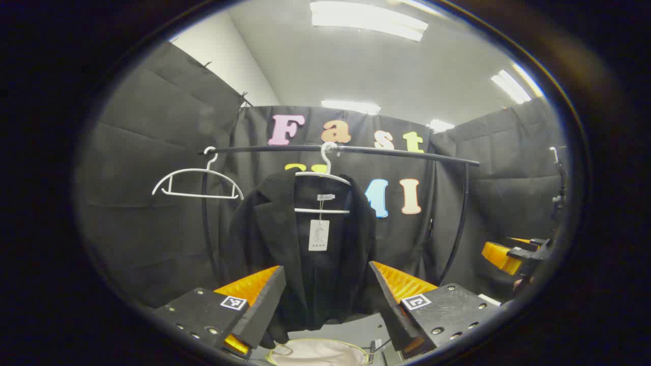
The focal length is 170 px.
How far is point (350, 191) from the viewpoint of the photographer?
462 mm

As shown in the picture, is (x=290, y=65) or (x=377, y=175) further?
(x=290, y=65)

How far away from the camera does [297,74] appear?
1.980 meters

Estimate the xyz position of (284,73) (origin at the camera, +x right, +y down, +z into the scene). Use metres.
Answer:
(-0.640, -1.996, 1.941)

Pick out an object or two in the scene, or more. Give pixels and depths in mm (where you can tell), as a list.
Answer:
- black jacket [274,239]: 285 mm
- black rail [397,152]: 389 mm
- empty white hanger [198,183]

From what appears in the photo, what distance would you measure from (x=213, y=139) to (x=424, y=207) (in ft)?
5.472

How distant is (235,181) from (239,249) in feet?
3.334

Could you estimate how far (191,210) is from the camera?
0.775 m

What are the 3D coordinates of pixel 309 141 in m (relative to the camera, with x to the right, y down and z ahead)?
(-0.118, -0.401, 1.274)

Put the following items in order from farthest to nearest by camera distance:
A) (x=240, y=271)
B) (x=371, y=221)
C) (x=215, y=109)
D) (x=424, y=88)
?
1. (x=424, y=88)
2. (x=215, y=109)
3. (x=371, y=221)
4. (x=240, y=271)

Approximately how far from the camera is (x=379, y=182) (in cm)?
116.3

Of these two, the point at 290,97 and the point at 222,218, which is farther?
the point at 290,97

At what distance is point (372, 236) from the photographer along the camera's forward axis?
404 millimetres

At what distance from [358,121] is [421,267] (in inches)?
56.89

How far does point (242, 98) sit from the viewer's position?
1.221m

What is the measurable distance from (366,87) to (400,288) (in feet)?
9.226

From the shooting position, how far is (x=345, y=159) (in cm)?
124.0

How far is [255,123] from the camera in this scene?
1202 millimetres
